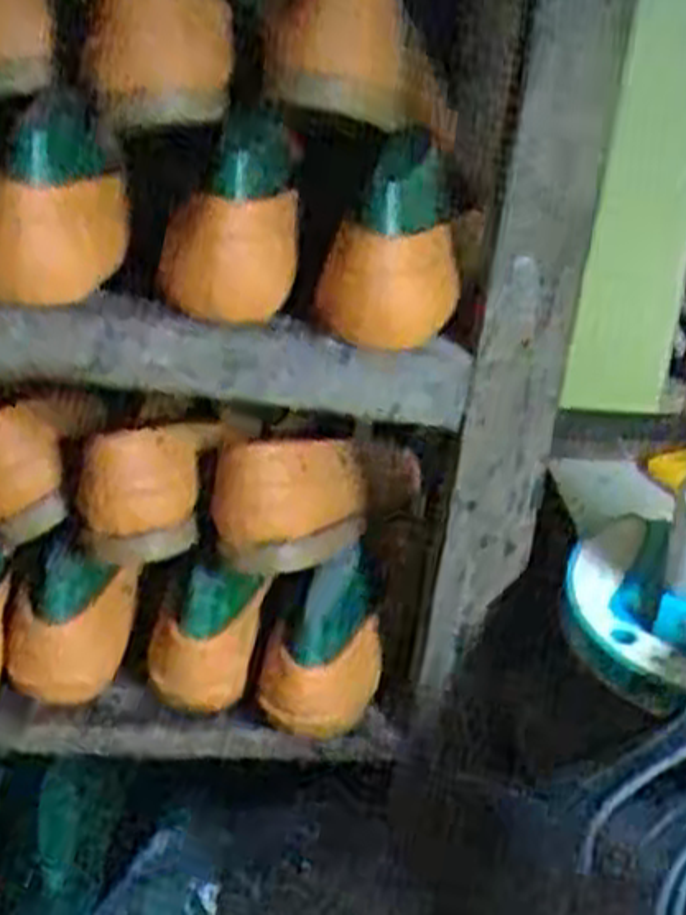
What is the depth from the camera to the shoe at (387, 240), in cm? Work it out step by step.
Opposite edges: (425, 129), (352, 344)
Physical size across the line of sight ≈ 13.8 cm
Size in pixels = √((425 - 352)² + (344 - 129)²) = 227 px
Focal length ≈ 1280 px
Distance from the camera = focal length · physical size / size in pixels = 1280 · 13.8 / 227 = 77.8 cm
